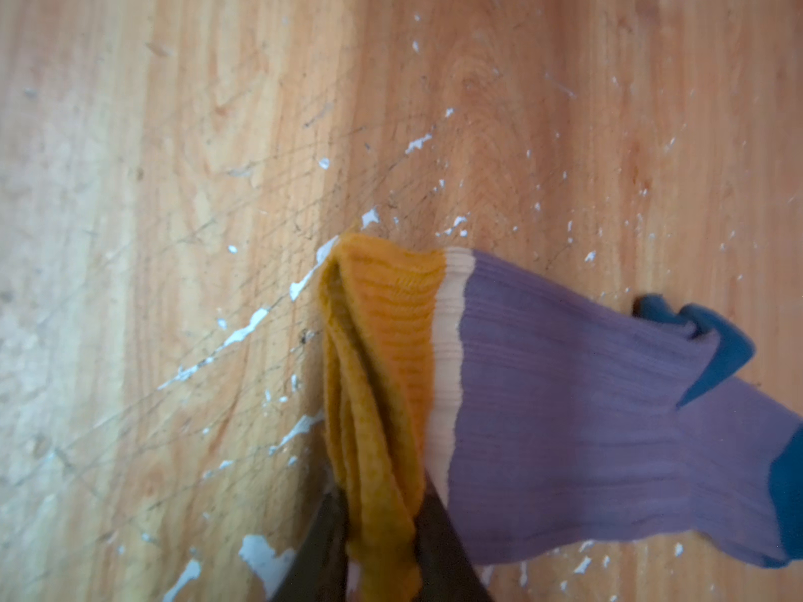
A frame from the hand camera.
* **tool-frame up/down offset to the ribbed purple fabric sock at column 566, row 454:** Down 26 mm.
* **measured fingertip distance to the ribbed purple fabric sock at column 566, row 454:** 84 mm.
